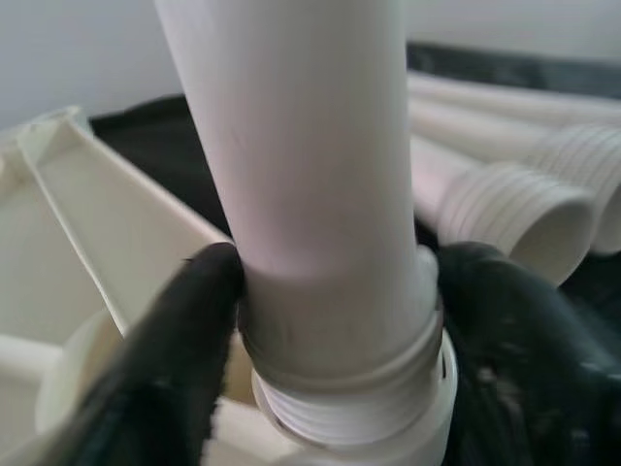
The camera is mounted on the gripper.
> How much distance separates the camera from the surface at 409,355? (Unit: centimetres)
~8.2 centimetres
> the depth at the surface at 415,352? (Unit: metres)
~0.082 metres
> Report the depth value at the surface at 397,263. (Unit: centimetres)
~7.6 centimetres
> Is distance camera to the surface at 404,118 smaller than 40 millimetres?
No
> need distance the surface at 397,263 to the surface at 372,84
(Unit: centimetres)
~3.3 centimetres
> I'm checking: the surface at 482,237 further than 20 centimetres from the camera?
No
